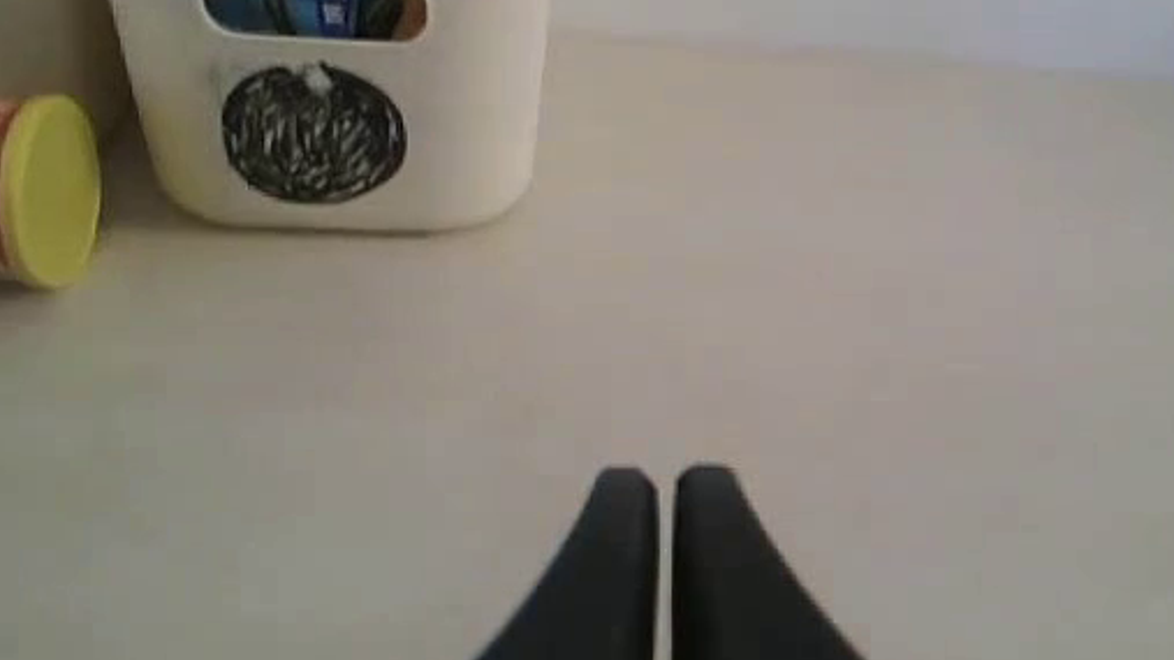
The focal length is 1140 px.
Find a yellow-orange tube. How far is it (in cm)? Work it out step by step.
Location: (15, 188)
Edge pixels: (23, 100), (23, 283)
Apparent span = 283 - 100 = 183 px
Physical span ≈ 6.5 cm
Depth = focal length * physical span / apparent span = 1140 * 6.5 / 183 = 40.5 cm
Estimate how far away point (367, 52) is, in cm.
42.7
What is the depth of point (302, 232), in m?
0.48
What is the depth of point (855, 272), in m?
0.50
